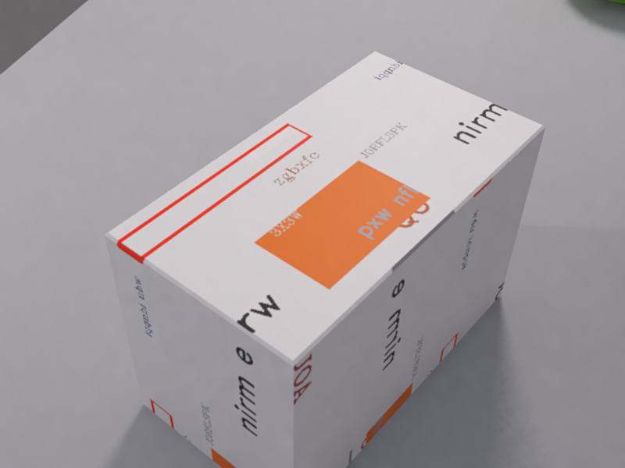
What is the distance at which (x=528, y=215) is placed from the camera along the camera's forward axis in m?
0.350

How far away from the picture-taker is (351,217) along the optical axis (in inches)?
8.96

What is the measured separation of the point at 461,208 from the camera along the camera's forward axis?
9.18 inches

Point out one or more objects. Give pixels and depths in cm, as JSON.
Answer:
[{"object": "box", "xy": [323, 265], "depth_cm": 21.4}]

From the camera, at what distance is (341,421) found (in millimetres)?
238

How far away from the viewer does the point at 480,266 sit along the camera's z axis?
0.907 feet

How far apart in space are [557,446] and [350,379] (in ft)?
0.287

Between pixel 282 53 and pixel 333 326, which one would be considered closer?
pixel 333 326

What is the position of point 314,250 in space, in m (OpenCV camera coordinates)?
(0.001, 0.004, 0.218)

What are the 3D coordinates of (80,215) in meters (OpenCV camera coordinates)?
(-0.098, -0.008, 0.346)

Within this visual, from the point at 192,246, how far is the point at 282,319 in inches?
1.38

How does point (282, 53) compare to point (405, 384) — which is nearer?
point (405, 384)

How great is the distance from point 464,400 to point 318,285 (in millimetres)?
99

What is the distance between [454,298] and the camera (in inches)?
10.60

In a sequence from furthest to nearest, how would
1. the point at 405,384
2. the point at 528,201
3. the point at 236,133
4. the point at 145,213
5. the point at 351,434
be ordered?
the point at 236,133 > the point at 528,201 > the point at 405,384 > the point at 351,434 > the point at 145,213

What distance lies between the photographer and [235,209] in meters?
0.229

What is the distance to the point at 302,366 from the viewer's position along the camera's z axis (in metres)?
0.196

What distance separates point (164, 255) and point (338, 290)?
4.7 centimetres
